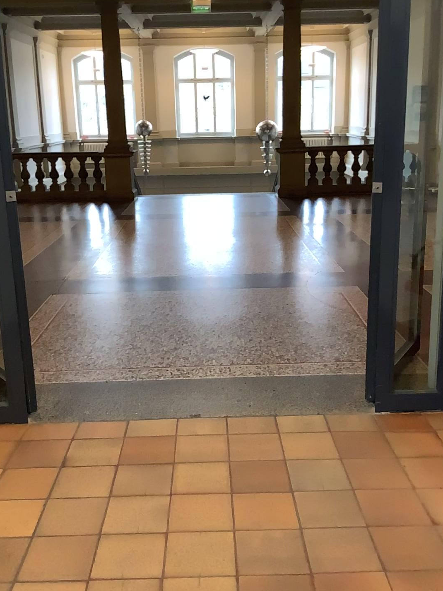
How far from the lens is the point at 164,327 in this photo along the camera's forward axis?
15.7 feet

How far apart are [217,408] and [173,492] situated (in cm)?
81

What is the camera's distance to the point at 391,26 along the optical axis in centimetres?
294

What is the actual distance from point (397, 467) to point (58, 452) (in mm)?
1534

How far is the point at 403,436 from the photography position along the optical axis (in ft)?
10.5

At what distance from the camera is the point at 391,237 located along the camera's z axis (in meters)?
3.35

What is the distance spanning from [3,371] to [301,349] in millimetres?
1921

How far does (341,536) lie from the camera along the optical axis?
2462mm

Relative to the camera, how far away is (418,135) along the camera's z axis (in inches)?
155

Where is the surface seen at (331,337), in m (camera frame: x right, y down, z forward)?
(0.76, 0.29, 4.57)

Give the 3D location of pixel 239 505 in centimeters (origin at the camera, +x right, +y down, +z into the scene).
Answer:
(7, 84, 267)

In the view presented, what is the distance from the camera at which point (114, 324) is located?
192 inches

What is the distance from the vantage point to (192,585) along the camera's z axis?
7.29 ft

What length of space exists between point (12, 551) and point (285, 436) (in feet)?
4.44

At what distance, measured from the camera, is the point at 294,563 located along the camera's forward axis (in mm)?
2320

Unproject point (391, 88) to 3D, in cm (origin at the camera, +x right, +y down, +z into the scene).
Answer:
(79, -96, 303)
